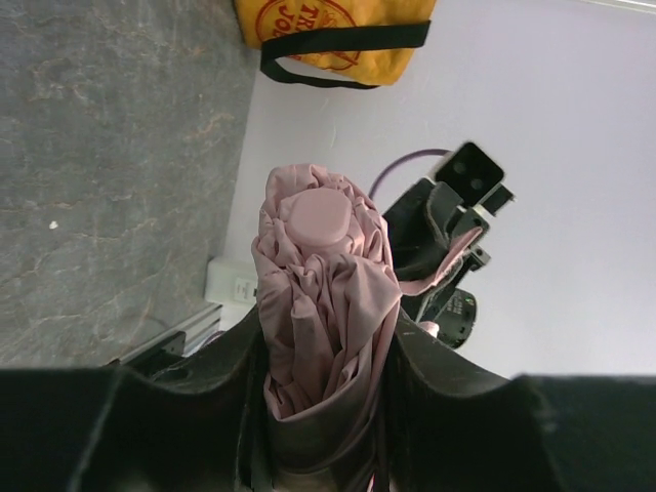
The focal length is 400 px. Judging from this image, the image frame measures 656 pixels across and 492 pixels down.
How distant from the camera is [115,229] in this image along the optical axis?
0.391 metres

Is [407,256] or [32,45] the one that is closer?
[407,256]

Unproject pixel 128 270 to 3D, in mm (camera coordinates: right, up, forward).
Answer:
(-222, -25, 432)

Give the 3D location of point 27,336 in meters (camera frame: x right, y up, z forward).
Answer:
(-0.233, -0.068, 0.302)

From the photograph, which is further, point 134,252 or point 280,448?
point 134,252

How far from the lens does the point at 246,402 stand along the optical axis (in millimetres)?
81

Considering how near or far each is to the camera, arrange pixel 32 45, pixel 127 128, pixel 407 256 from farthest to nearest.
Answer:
pixel 127 128 > pixel 32 45 > pixel 407 256

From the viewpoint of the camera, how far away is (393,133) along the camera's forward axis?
0.791 metres

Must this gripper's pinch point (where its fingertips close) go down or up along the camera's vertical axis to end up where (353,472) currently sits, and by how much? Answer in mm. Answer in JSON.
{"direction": "down", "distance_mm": 35}

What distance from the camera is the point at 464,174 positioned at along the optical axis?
310mm

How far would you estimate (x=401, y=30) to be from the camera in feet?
1.852

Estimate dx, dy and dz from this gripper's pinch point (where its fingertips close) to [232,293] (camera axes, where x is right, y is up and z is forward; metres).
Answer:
(-0.174, -0.061, 0.545)

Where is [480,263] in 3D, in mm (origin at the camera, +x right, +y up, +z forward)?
(107, -12, 294)

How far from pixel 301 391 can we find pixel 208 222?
60.1 centimetres

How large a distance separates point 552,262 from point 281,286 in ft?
2.787

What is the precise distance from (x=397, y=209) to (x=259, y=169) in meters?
0.560

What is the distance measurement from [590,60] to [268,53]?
62.6 centimetres

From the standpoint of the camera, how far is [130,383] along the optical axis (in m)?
0.040

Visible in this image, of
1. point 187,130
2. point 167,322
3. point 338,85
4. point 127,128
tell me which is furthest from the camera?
point 338,85

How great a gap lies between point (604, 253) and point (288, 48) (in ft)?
2.361

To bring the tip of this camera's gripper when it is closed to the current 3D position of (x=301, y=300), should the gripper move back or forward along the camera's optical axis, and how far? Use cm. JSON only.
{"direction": "back", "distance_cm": 6.1}

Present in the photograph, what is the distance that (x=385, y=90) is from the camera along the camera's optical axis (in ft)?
2.572

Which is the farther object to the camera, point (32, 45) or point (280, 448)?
point (32, 45)

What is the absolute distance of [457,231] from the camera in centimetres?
26.4

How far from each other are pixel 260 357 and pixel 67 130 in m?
0.297

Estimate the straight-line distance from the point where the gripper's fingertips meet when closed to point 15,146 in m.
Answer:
0.247

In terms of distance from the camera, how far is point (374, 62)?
0.618m
